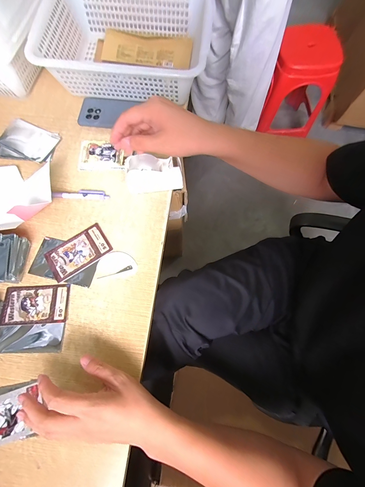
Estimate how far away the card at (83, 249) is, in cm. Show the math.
Edge pixels: (51, 270), (106, 237)
Physical span across the line of sight: about 12.0 cm
Span in pixels = sqrt((106 - 51)^2 + (270 - 237)^2) = 64 px
Focal length: about 220 px
Distance = focal length * physical span / span in pixels = 220 * 12.0 / 64 = 41.2 cm
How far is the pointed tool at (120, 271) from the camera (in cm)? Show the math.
Edge pixels: (98, 279), (132, 265)
Physical span across the line of sight: about 6.5 cm
Span in pixels = sqrt((132 - 98)^2 + (279 - 265)^2) = 37 px
Distance = focal length * physical span / span in pixels = 220 * 6.5 / 37 = 38.6 cm
